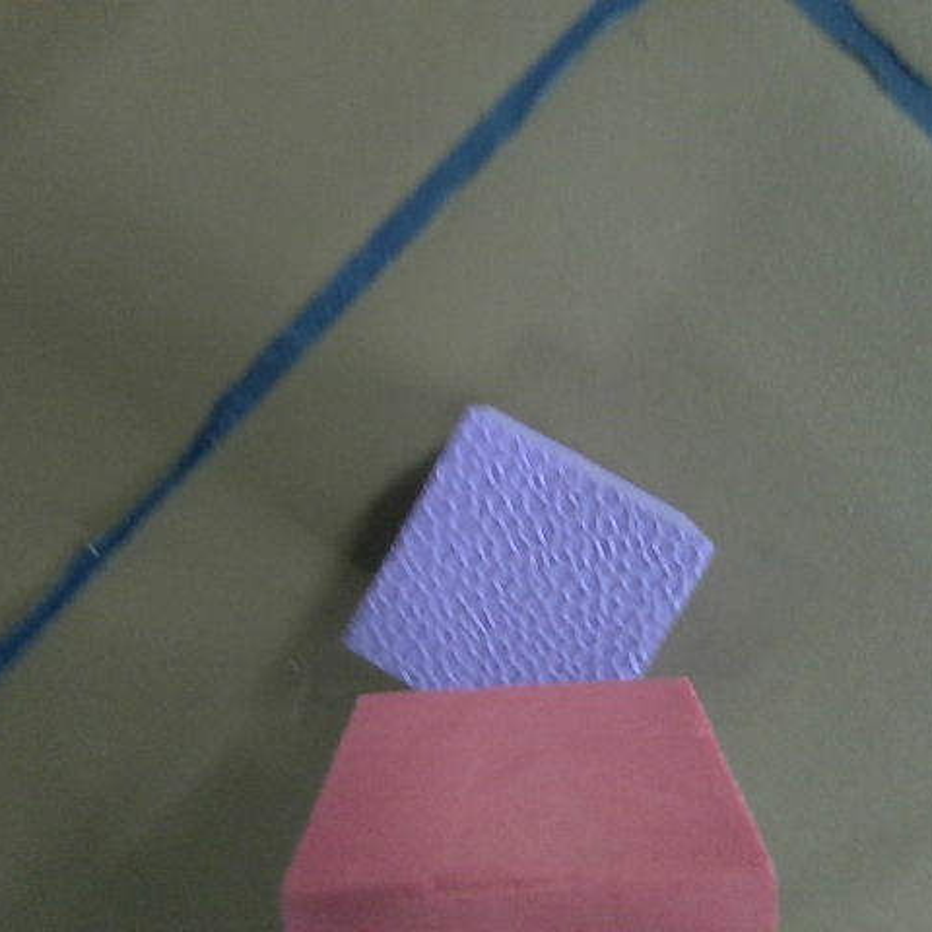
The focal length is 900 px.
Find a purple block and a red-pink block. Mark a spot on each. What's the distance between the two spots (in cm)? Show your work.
Purple block: at (534, 552), depth ~ 19.3 cm
Red-pink block: at (534, 816), depth ~ 13.4 cm
Gap in the image plane ~ 3.4 cm
Depth gap = 19.3 - 13.4 = 5.9 cm
Distance = sqrt(gap in the image plane**2 + depth gap**2) = sqrt(3.4**2 + 5.9**2) = 6.8 cm
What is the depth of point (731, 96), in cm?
24.0
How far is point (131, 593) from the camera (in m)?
0.273
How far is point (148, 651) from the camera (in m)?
0.273
